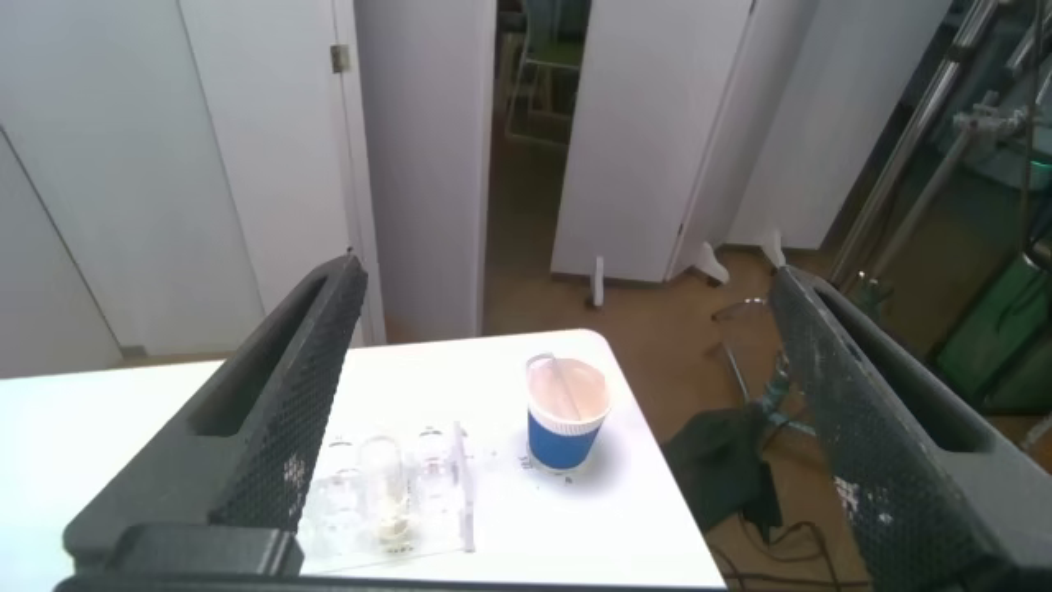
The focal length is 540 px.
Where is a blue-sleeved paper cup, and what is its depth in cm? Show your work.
Position in the image: (564, 380)
Edge pixels: (567, 358), (570, 468)
Span in pixels = √((570 − 567)² + (468 − 358)²) = 110 px
Actual span ≈ 10.2 cm
Depth = focal length × actual span / span in pixels = 540 × 10.2 / 110 = 50.1 cm
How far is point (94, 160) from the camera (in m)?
1.14
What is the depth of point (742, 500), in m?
1.22
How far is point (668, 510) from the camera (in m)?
0.48
